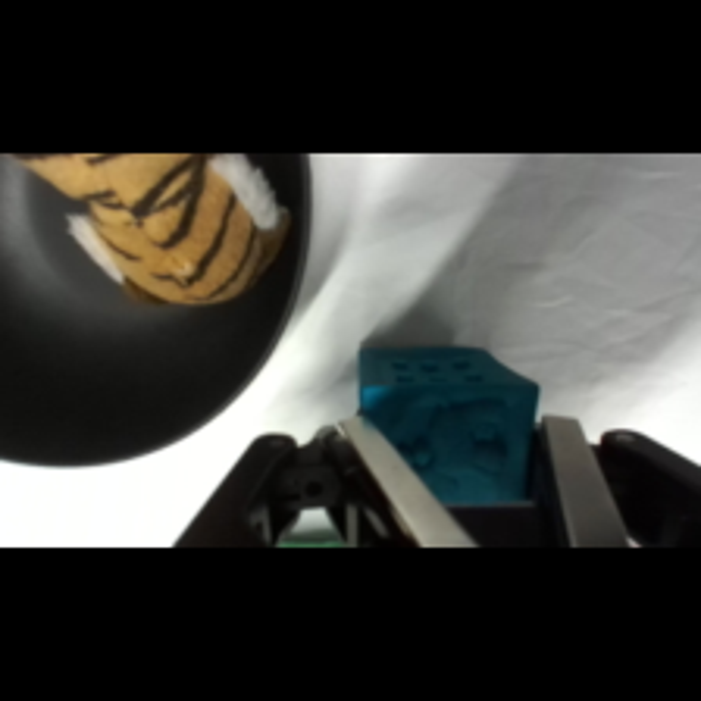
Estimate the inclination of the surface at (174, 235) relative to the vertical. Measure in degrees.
53
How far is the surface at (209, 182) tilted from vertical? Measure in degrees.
37
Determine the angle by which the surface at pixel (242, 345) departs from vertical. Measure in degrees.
25
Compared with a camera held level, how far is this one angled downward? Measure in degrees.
77
